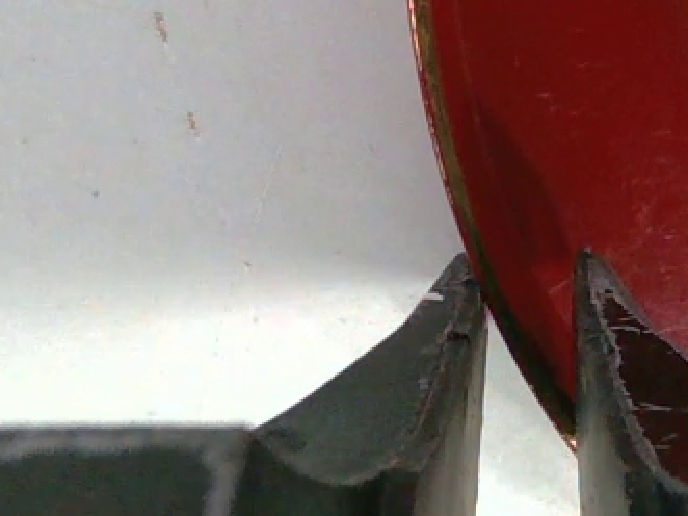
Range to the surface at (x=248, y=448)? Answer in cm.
About 4.1 centimetres from the camera.
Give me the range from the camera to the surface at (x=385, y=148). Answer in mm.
Roughly 145 millimetres.
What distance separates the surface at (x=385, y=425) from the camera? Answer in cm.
I'd estimate 8.2 centimetres.
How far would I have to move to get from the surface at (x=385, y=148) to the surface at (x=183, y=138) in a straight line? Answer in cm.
My estimate is 3.0 centimetres.
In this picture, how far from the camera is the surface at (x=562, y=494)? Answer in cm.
Approximately 17.3 centimetres.
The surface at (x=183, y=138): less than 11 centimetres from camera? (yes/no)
No.
